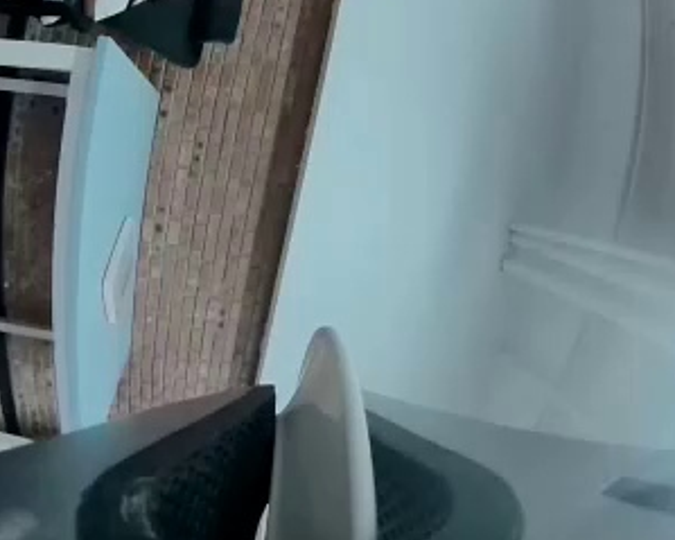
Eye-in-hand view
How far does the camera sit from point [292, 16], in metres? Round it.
1.27 metres

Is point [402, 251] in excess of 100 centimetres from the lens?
yes

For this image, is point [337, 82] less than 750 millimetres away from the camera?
no

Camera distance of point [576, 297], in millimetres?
1665 millimetres

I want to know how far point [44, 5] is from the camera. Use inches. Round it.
19 inches

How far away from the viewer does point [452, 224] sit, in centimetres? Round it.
181 centimetres

